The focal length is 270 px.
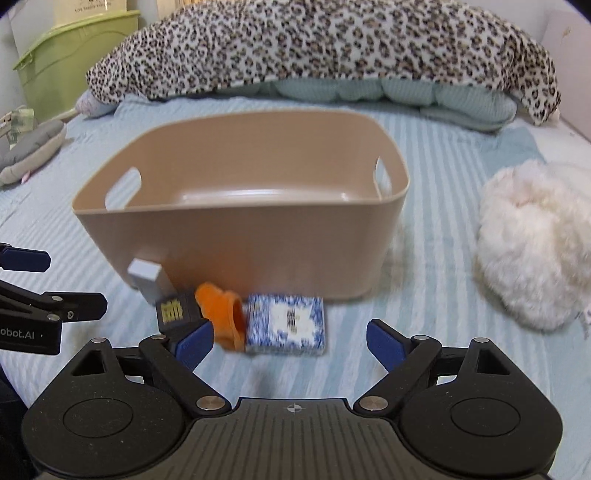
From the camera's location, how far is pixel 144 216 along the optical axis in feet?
0.569

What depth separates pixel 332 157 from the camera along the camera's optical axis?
0.335 metres

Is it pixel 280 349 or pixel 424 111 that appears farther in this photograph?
pixel 424 111

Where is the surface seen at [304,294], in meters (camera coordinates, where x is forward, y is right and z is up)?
(0.237, 0.009, -0.029)

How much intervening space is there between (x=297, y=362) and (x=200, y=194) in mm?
280

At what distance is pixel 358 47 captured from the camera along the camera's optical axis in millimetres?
501

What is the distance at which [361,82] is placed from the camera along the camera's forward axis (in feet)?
1.972

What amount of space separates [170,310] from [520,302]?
32.8cm

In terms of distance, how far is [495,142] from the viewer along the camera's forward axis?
1.657 ft

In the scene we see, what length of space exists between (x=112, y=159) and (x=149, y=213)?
162mm

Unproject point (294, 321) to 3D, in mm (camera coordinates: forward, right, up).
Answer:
(222, 1, -50)

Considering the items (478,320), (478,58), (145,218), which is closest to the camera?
(145,218)

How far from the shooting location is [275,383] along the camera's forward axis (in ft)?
0.674

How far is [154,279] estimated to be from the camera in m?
0.206

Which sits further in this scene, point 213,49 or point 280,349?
point 213,49

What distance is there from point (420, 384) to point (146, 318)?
25.6cm

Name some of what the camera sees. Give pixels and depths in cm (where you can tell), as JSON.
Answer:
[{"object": "blue-white patterned box", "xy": [286, 322], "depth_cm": 22.1}, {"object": "orange cloth", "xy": [223, 317], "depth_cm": 19.0}, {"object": "green storage tub", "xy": [71, 63]}, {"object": "leopard-print blanket", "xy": [314, 48], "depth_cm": 53.1}, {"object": "tan plastic bin", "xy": [259, 236], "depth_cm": 18.3}, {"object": "grey cushion", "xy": [28, 148]}]

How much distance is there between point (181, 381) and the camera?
0.066 meters
